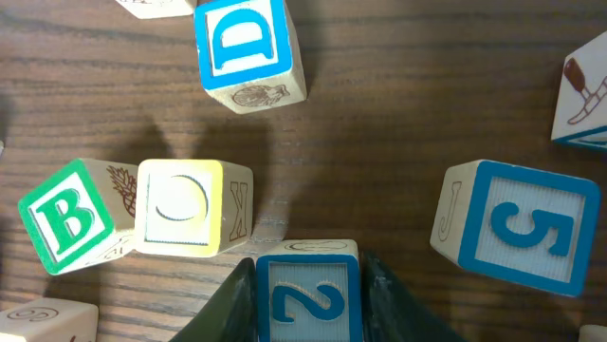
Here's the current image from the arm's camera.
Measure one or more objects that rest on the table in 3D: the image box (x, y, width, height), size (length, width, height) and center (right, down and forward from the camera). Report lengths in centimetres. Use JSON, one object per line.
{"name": "wooden toy block", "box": [431, 161, 169, 135], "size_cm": [3.0, 2.9, 3.3], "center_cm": [5.8, 1.5, 9.3]}
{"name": "wooden toy block", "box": [136, 160, 117, 97], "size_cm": [2.9, 2.8, 3.4], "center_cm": [-3.5, 1.2, 10.7]}

